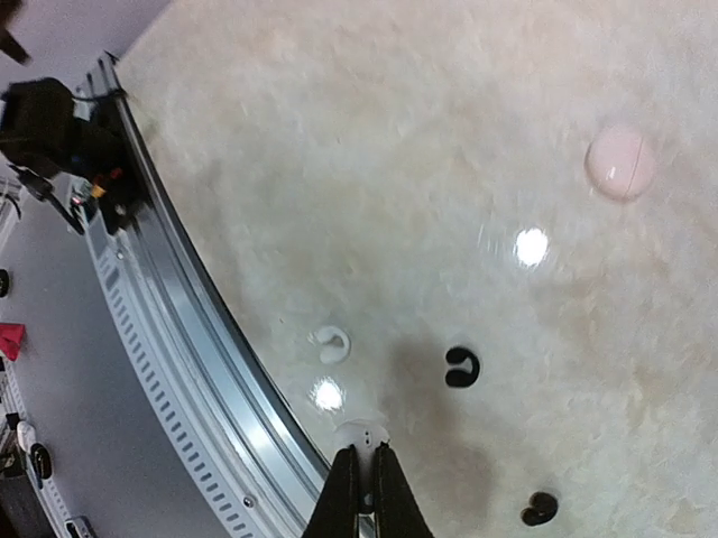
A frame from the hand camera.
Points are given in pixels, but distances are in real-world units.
1. Distance between point (518, 147) and point (292, 48) please
Round it.
It's about 22 cm.
2. Give the depth of point (518, 147) relative to the camera. Round it.
Around 24 cm.
3. What's the distance to point (680, 277) from the camera position? Round it.
Approximately 20 cm.
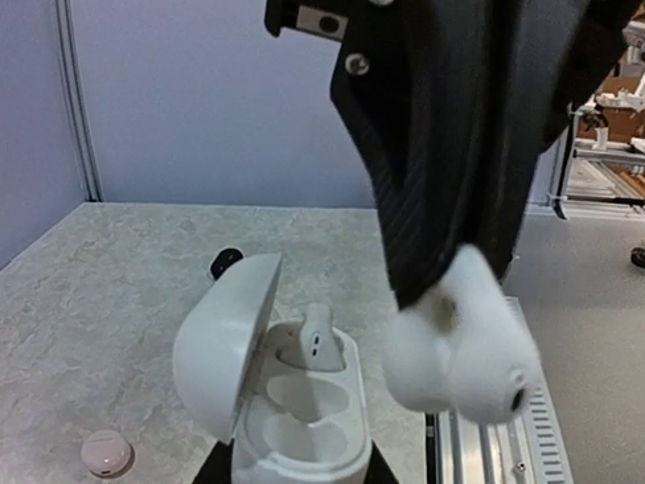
4. Distance between point (457, 7) and point (374, 269) please
Round it.
It's about 61 cm.
5. Give the depth of point (374, 269) relative to the camera. Round it.
Around 67 cm.
6. What's the distance to point (616, 117) from the camera position? Round it.
Approximately 112 cm.
